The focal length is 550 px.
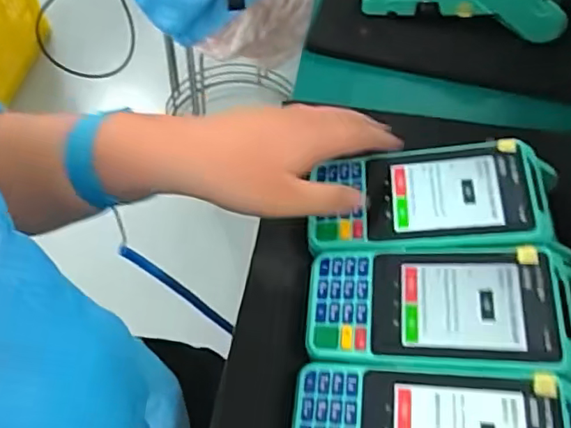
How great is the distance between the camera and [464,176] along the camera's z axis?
383 mm

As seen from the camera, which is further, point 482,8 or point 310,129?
point 482,8

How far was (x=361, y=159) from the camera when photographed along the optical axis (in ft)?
1.34

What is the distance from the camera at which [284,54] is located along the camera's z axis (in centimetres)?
87.5

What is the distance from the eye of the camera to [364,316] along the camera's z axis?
348 millimetres

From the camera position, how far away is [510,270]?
0.34m

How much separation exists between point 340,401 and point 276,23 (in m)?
0.63

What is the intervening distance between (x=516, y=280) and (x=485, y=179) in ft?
0.24

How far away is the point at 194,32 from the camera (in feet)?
2.69

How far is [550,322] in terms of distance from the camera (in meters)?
0.32

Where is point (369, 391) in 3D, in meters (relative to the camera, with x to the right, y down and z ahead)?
(0.048, 0.103, 0.327)

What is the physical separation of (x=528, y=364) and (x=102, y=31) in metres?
1.48

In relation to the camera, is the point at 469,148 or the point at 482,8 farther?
the point at 482,8

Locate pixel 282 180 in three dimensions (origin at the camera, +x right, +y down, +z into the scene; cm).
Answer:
(-0.2, -2.0, 32.3)

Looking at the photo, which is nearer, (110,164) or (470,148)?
(110,164)

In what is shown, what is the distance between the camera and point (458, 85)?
19.88 inches

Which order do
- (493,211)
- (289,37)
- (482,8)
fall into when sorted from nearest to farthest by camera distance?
(493,211), (482,8), (289,37)

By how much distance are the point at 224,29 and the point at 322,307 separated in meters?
0.58

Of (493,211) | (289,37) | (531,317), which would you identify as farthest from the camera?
(289,37)

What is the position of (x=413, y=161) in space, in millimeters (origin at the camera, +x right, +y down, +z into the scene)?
(89, -37, 401)

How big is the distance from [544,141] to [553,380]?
23.0 centimetres

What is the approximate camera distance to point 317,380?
1.107 ft

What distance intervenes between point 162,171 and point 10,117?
0.397 ft
